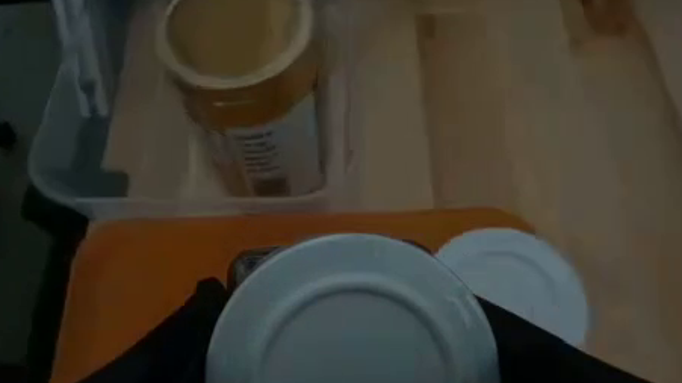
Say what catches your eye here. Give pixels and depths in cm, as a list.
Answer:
- white-lidded spice jar (353,359): 7.3 cm
- white lid (226,339): 7.3 cm

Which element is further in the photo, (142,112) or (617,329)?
(142,112)

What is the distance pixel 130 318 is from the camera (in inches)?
9.37

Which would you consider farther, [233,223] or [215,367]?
[233,223]

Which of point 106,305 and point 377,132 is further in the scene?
point 377,132

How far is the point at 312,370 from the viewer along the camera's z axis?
73mm

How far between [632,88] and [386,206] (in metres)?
0.163

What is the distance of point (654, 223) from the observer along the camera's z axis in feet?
0.873

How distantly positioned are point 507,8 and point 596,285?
18.6 centimetres

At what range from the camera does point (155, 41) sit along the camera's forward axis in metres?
0.335

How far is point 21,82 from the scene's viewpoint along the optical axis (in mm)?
1371

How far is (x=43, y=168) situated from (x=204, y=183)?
0.282ft

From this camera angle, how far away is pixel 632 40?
1.052 ft

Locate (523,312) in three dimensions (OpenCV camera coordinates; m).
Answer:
(0.050, 0.033, 0.139)

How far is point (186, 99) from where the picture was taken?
0.179 meters

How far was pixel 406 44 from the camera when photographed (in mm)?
326

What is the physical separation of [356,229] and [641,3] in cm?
23.8

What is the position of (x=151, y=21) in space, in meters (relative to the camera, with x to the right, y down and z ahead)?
(-0.134, -0.120, 0.342)
